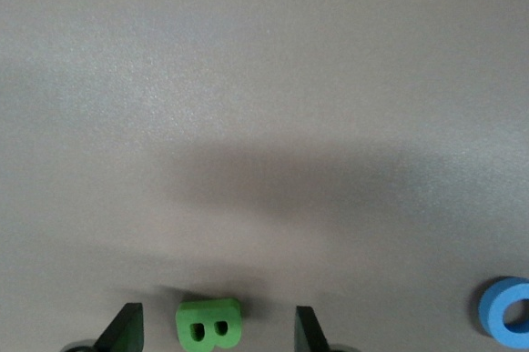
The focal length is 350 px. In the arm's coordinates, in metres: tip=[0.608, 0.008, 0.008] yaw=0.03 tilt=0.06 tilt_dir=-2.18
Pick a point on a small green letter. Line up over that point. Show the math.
Small green letter: pixel (208, 324)
Where the gripper would land: (219, 325)
Error right in the image ≈ -0.005 m
Error up in the image ≈ 0.001 m
Image right, in the arm's axes = (cos(yaw), sin(yaw)) = (cos(0.03), sin(0.03)) = (1.000, 0.030)
Image up, in the arm's axes = (-sin(yaw), cos(yaw)) = (-0.030, 1.000)
Move = error right * image right + error up * image up = -0.005 * (1.000, 0.030) + 0.001 * (-0.030, 1.000) = (-0.005, 0.001) m
Target = tip + move = (0.608, 0.008) + (-0.005, 0.001) = (0.603, 0.009) m
Distance to move = sqrt((-0.005)^2 + 0.001^2) = 0.005 m
Lined up to begin with (within 0.02 m)? 0.005 < 0.02, so yes
